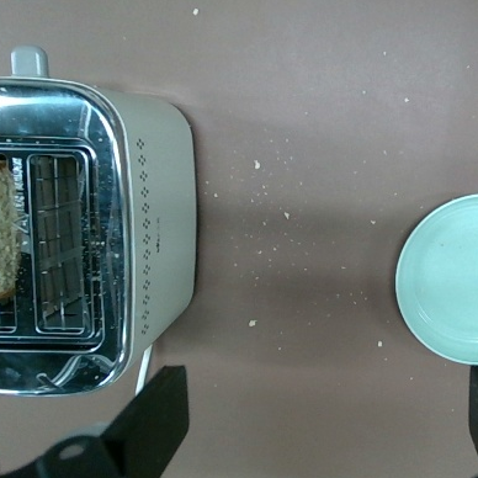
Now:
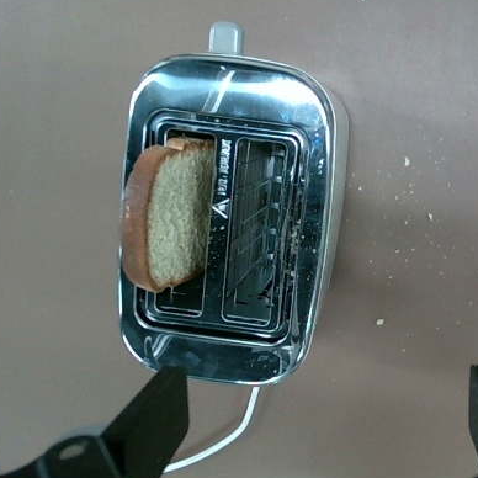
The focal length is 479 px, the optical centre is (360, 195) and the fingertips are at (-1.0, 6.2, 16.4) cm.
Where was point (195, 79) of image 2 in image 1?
out of view
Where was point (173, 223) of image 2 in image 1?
out of view
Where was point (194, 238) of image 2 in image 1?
[5, 256]
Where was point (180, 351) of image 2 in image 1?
out of view
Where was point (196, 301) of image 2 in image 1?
[10, 317]
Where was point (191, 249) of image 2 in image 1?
[3, 267]
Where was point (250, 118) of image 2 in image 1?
[38, 135]
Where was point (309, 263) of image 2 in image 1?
[113, 267]
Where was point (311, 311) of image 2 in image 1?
[125, 314]
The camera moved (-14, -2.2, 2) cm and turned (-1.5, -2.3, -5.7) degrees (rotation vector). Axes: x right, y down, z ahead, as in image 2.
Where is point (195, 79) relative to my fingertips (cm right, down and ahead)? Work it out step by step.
Match in image 1: out of view, so can't triangulate
Depth by eye ≈ 33.0 cm
Right of the camera = (x - centre x) × depth / focal length = (195 - 360) × 33.0 / 479 = -11.4 cm
Down from the camera = (y - centre y) × depth / focal length = (79 - 195) × 33.0 / 479 = -8.0 cm
Offset = (right, down, depth) - fingertips = (-11.4, -8.0, 33.0) - (-1.0, 6.2, 16.4) = (-10.4, -14.2, 16.6) cm
Would the fingertips close on that exact spot? no
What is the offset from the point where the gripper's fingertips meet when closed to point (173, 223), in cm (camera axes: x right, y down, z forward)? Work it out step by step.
Match in image 1: out of view, so can't triangulate
Depth by eye ≈ 33.0 cm
Right of the camera = (x - centre x) × depth / focal length = (173 - 360) × 33.0 / 479 = -12.9 cm
Down from the camera = (y - centre y) × depth / focal length = (223 - 195) × 33.0 / 479 = 1.9 cm
Offset = (right, down, depth) - fingertips = (-12.9, 1.9, 33.0) - (-1.0, 6.2, 16.4) = (-11.9, -4.3, 16.6) cm
Would the fingertips close on that exact spot? no
